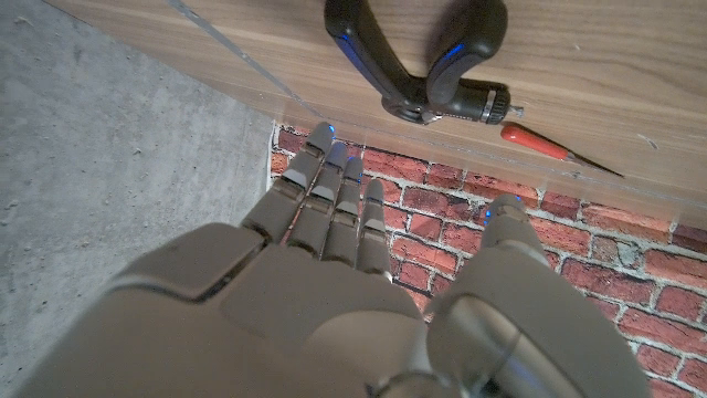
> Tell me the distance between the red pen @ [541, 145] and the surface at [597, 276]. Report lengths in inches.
22.1 inches.
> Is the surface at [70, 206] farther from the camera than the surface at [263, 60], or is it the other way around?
The surface at [70, 206].
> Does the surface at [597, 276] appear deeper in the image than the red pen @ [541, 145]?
Yes.
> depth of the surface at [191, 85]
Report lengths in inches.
17.3 inches.
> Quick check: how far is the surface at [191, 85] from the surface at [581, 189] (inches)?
29.5 inches.
